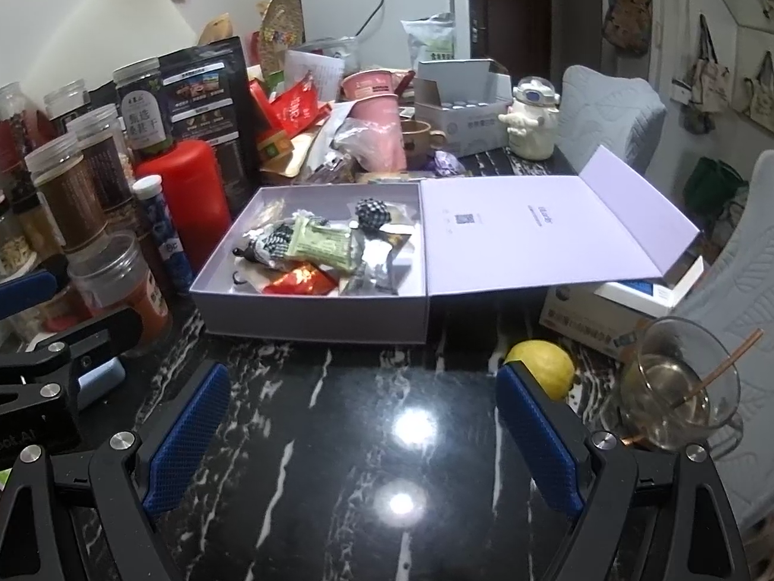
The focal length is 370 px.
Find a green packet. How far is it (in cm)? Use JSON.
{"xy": [319, 244], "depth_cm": 39.1}
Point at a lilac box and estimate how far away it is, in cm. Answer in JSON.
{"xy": [600, 226], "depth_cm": 32.7}
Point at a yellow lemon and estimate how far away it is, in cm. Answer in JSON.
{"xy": [550, 365], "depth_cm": 23.2}
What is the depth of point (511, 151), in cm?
69.6
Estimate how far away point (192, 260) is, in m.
0.42
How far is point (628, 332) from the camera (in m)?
0.26
